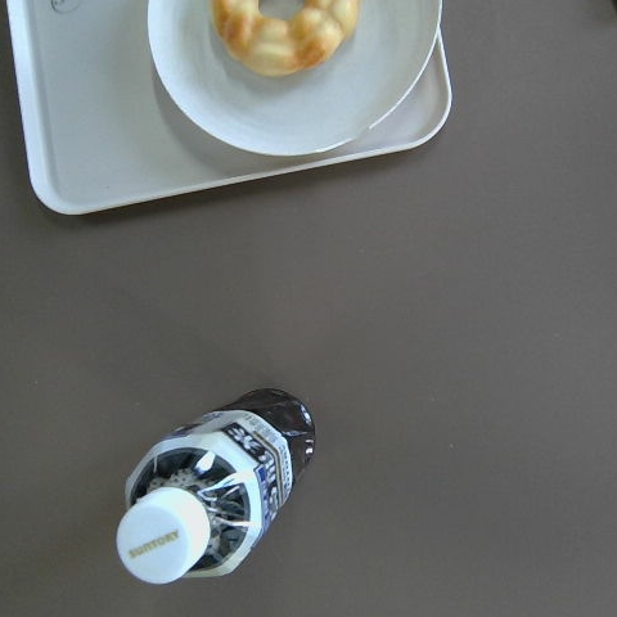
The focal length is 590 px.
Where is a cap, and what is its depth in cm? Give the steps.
Position in the image: (163, 534)
Opposite edges: (133, 505), (193, 565)
Apparent size = sqrt((193 - 133)^2 + (565 - 505)^2) = 85 px
Physical size ≈ 3.0 cm
Distance from the camera = focal length * physical size / apparent size = 590 * 3.0 / 85 = 20.8 cm
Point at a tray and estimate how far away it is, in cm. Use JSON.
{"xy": [108, 140], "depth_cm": 44.2}
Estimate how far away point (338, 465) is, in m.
0.41
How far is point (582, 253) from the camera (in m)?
0.39
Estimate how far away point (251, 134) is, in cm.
41.9
